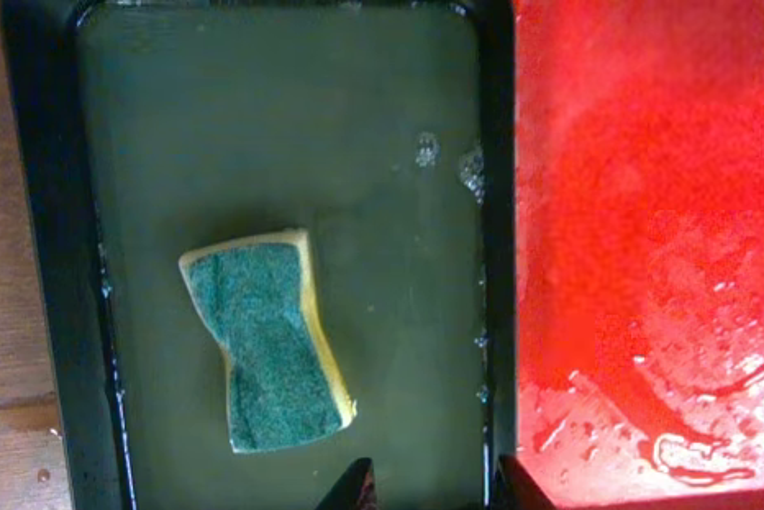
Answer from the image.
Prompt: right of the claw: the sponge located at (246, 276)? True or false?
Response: false

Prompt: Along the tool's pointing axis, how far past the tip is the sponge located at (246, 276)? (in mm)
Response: 133 millimetres from the fingertips.

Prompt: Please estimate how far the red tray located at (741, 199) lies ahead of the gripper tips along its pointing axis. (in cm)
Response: Roughly 19.1 centimetres.

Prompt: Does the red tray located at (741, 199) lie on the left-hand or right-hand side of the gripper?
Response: My answer: right.

